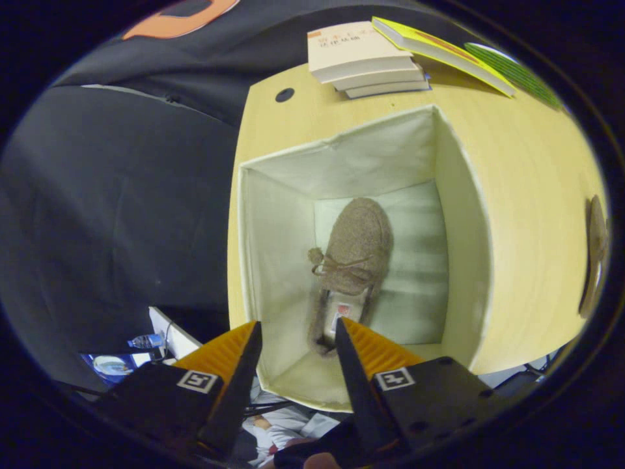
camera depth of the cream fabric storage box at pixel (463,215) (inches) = 6
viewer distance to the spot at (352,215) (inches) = 11
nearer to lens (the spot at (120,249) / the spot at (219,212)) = spot at (120,249)
